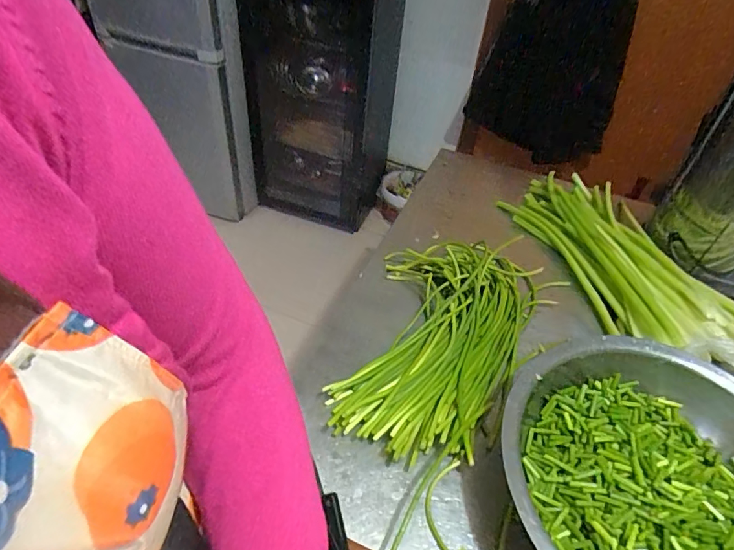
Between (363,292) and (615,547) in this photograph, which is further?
(363,292)

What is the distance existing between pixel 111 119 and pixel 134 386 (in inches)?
4.83

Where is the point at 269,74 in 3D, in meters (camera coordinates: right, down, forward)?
(-0.390, -0.801, 1.879)

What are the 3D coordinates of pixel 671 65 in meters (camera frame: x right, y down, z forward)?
(0.669, -0.461, 1.031)

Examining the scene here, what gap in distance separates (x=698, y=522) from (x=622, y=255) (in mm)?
436

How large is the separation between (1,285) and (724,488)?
71.4 cm

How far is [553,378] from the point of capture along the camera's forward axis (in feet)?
2.10

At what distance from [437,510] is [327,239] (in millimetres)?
1706

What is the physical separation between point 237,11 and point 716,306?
1703 millimetres

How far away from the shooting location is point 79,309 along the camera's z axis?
19.4cm

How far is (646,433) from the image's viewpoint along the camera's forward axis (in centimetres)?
58.2

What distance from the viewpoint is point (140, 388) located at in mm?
225

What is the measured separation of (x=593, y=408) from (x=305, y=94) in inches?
66.31

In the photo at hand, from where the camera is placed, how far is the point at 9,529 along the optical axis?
154mm

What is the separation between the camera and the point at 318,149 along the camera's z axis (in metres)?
2.09

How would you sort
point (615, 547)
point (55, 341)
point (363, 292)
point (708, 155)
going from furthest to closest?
point (363, 292) → point (708, 155) → point (615, 547) → point (55, 341)

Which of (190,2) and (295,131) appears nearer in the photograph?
(190,2)

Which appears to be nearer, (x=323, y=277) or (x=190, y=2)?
(x=190, y=2)

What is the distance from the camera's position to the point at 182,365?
0.28 m

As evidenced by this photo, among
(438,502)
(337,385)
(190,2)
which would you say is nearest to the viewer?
(438,502)

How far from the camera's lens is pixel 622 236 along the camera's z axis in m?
0.84

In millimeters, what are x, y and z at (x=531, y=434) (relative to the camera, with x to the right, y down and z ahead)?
(207, 201, 591)

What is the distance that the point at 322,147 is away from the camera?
81.87 inches
